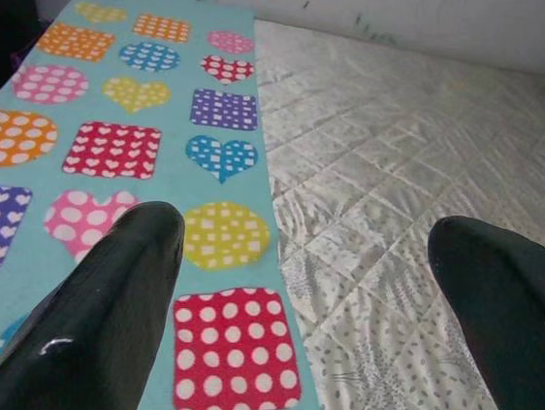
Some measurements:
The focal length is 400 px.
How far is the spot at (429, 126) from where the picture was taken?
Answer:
approx. 37.6 inches
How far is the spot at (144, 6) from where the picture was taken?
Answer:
approx. 41.8 inches
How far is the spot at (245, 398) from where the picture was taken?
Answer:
approx. 16.2 inches
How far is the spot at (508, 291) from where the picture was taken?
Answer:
approx. 2.8 inches
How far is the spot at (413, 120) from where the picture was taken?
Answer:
approx. 37.7 inches
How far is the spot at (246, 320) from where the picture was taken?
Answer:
approx. 18.6 inches
